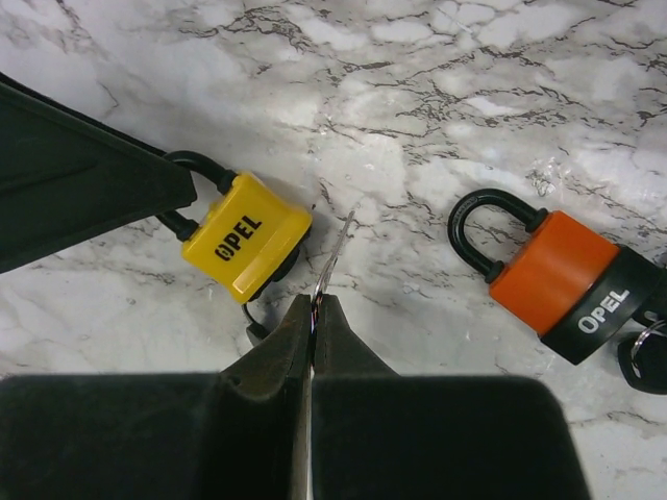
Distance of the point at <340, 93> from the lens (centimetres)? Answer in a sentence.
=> Seen from the camera, the point at <340, 93> lies at a depth of 18.0 cm.
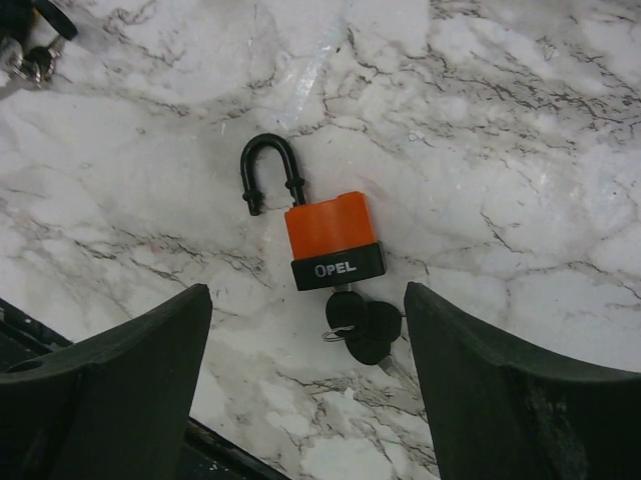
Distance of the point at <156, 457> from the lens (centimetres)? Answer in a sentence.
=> Seen from the camera, the point at <156, 457> lies at a depth of 10.0 cm.
